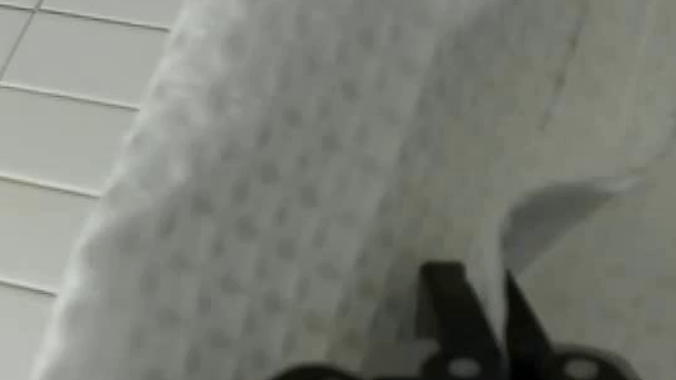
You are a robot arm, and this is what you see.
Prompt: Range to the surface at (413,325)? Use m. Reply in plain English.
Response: In camera coordinates, the surface at (413,325) has a depth of 0.175 m.

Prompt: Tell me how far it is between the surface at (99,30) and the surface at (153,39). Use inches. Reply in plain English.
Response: The distance of the surface at (99,30) from the surface at (153,39) is about 1.9 in.

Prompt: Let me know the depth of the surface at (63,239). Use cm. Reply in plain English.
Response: The surface at (63,239) has a depth from the camera of 64.4 cm.

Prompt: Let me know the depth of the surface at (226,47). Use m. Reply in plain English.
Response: Relative to the camera, the surface at (226,47) sits at a depth of 0.174 m.

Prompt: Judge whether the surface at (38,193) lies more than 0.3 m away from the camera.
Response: Yes.

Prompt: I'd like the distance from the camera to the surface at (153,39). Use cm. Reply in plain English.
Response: The estimated depth of the surface at (153,39) from the camera is 72.8 cm.

